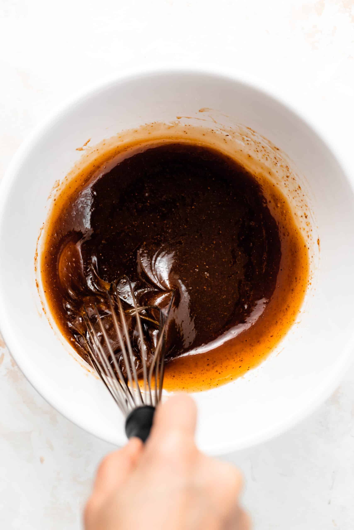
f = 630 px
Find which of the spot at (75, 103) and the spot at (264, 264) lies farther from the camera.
the spot at (264, 264)
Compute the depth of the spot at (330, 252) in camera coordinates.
44 centimetres
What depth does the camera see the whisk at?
46 centimetres
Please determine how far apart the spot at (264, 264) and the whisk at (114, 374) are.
15 centimetres
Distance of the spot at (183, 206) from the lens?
48 centimetres
